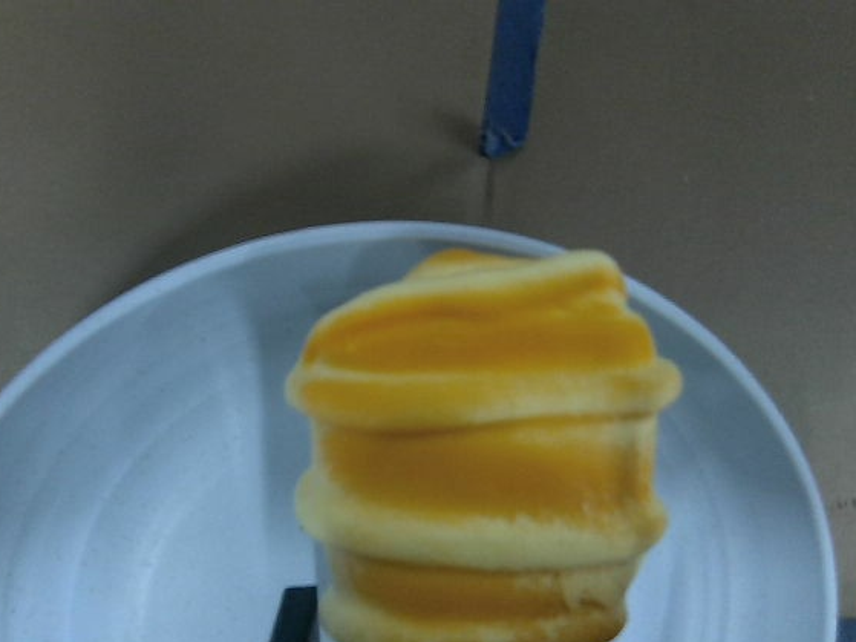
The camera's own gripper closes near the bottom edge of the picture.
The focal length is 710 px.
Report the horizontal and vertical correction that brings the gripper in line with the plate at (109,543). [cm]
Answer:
left 7.1 centimetres, up 1.8 centimetres
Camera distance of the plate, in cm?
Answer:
15.9 centimetres
